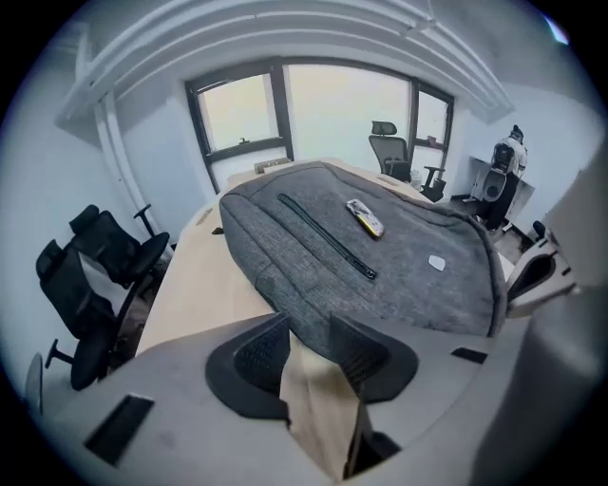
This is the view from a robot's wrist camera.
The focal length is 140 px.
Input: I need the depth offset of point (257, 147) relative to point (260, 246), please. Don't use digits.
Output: one hundred twelve centimetres
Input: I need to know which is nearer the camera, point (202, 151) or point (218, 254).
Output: point (218, 254)
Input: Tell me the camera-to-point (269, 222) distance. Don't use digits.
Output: fifteen centimetres
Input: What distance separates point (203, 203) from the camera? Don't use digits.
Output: one hundred twenty-two centimetres
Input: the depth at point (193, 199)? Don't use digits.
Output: one hundred seventeen centimetres
